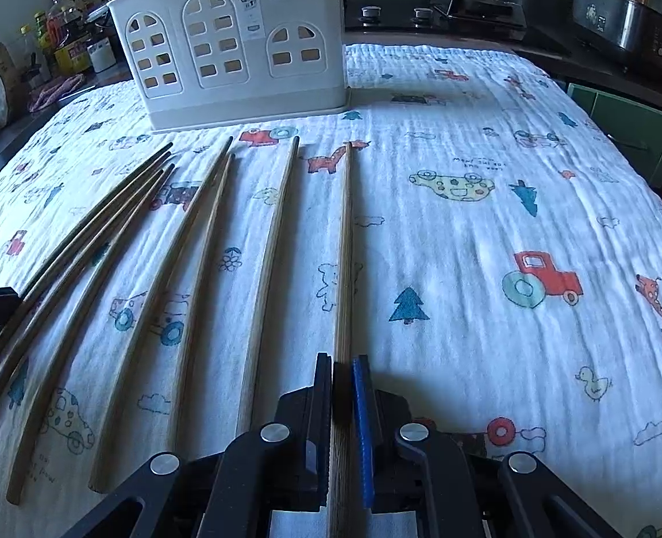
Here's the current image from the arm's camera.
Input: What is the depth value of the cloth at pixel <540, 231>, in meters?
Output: About 0.169 meters from the camera.
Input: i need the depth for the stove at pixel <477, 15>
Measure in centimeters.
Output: 62.1 centimeters from the camera.
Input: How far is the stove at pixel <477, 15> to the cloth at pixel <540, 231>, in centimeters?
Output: ~76.5 centimeters
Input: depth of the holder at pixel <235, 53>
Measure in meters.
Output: Estimated at 0.232 meters.
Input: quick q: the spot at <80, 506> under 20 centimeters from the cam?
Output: yep
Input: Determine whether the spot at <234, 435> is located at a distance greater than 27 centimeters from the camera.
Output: nope
